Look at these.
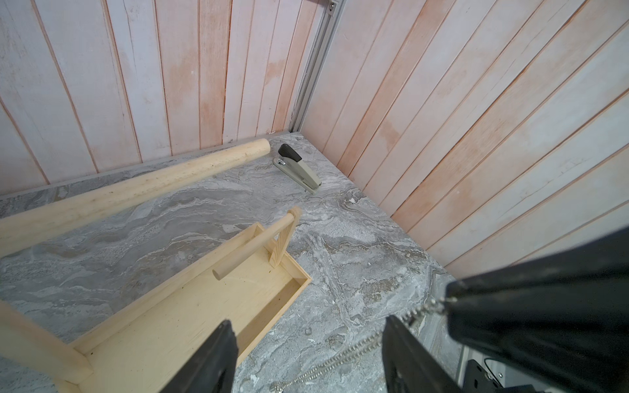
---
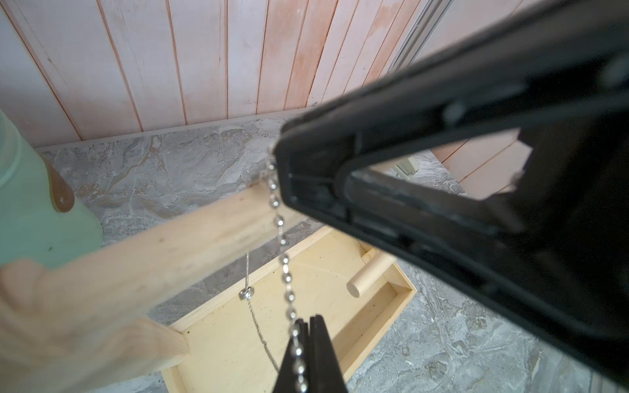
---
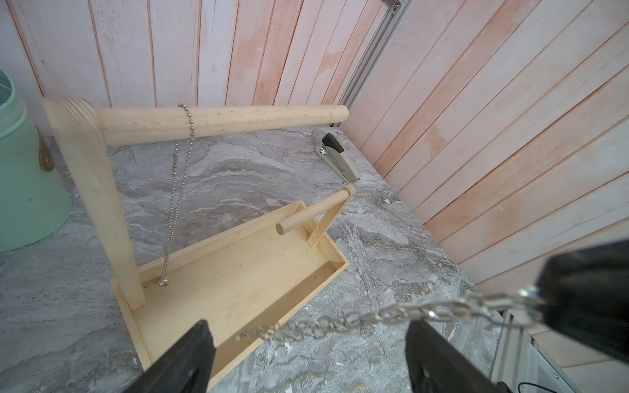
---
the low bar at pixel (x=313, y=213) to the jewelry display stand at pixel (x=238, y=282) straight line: 159 millimeters.
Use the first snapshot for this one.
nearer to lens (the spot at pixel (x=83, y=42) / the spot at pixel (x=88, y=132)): The spot at pixel (x=83, y=42).
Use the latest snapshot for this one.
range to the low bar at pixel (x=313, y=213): 273 millimeters.
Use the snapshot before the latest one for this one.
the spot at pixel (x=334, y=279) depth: 326 millimeters.
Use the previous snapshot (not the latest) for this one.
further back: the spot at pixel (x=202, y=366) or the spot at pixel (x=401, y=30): The spot at pixel (x=401, y=30).
